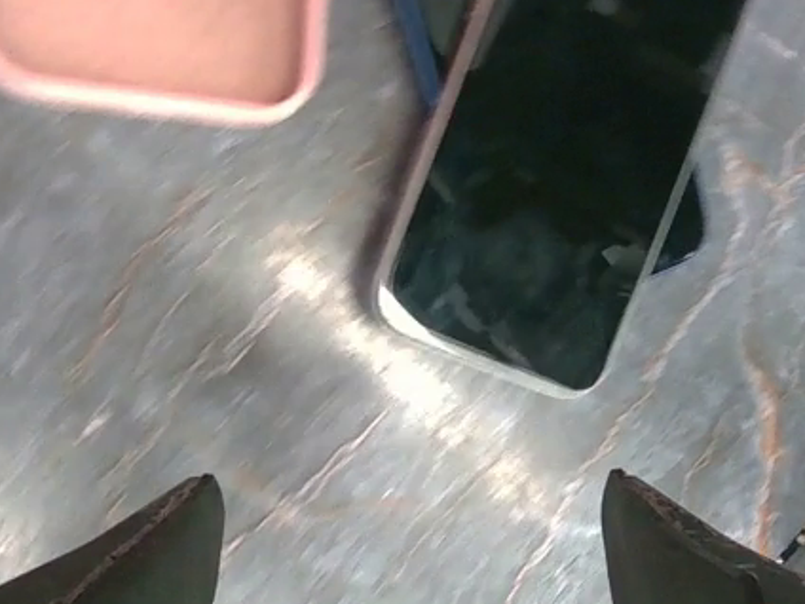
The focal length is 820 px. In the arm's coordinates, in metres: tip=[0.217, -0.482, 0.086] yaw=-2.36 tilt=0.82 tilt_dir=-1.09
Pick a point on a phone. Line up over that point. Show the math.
Phone: pixel (542, 204)
Where the gripper would land: (330, 434)
Error right in the image ≈ 0.053 m
Error up in the image ≈ 0.060 m
Image right, in the arm's axes = (cos(yaw), sin(yaw)) = (cos(-2.36), sin(-2.36)) = (-0.710, -0.704)
Image up, in the arm's axes = (-sin(yaw), cos(yaw)) = (0.704, -0.710)
Move = error right × image right + error up × image up = 0.053 × (-0.710, -0.704) + 0.060 × (0.704, -0.710) = (0.005, -0.080) m
New position = tip + move = (0.217, -0.482) + (0.005, -0.080) = (0.222, -0.562) m
Distance to move = √(0.005² + (-0.080)²) = 0.080 m
Lined up already (within 0.02 m)? 0.080 ≥ 0.02, so no
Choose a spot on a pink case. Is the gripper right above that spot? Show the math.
Pink case: pixel (133, 23)
Where the gripper would land: (330, 434)
Error right in the image ≈ -0.046 m
Error up in the image ≈ 0.099 m
Image right, in the arm's axes = (cos(yaw), sin(yaw)) = (cos(-2.36), sin(-2.36)) = (-0.710, -0.704)
Image up, in the arm's axes = (-sin(yaw), cos(yaw)) = (0.704, -0.710)
Move = error right × image right + error up × image up = -0.046 × (-0.710, -0.704) + 0.099 × (0.704, -0.710) = (0.102, -0.038) m
New position = tip + move = (0.217, -0.482) + (0.102, -0.038) = (0.319, -0.520) m
Distance to move = √(0.102² + (-0.038)²) = 0.109 m
Lined up (within 0.02 m)? 0.109 ≥ 0.02, so no
